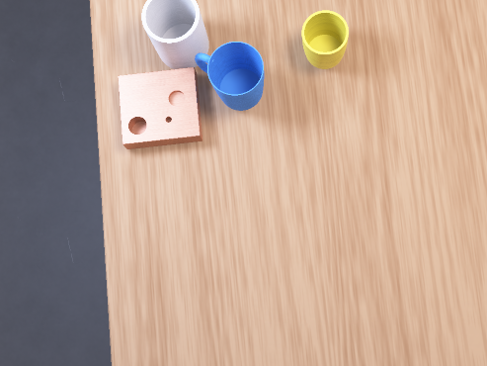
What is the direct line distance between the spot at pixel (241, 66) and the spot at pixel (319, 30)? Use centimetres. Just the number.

11.6

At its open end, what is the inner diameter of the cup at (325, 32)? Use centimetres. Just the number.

5.4

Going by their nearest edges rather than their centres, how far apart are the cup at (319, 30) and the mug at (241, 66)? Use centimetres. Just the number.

6.0

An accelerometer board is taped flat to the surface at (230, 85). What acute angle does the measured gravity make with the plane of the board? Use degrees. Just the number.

90

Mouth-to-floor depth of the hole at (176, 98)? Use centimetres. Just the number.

0.7

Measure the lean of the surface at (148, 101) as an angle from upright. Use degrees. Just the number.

90

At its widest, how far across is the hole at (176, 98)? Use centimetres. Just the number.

2.2

